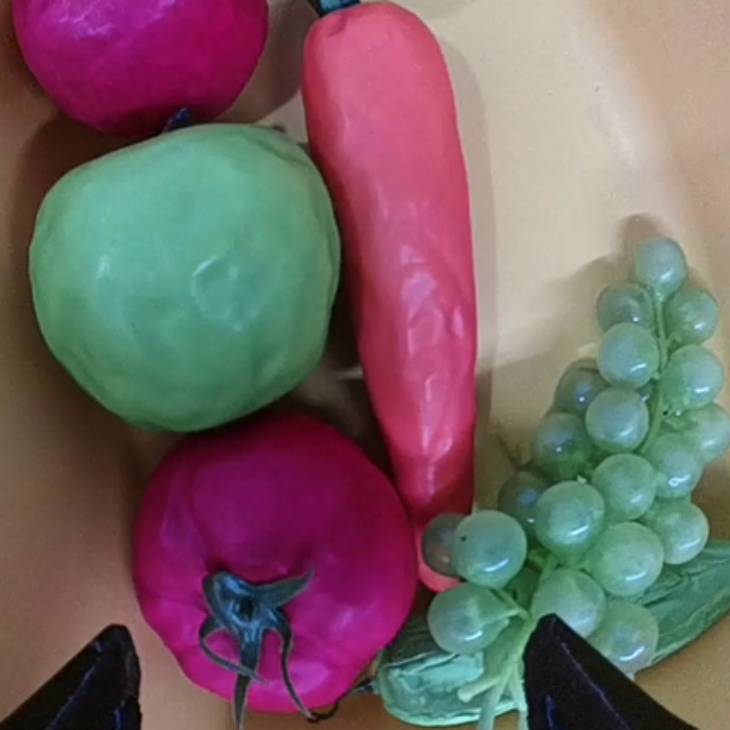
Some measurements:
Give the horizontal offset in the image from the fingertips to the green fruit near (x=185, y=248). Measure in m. I'd say 0.029m left.
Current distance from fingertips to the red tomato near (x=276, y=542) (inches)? Estimated at 1.4in.
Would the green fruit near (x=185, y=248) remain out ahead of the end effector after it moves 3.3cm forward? yes
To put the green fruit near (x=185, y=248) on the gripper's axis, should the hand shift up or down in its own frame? It's up in the gripper's frame.
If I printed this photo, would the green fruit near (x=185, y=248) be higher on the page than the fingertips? Yes.
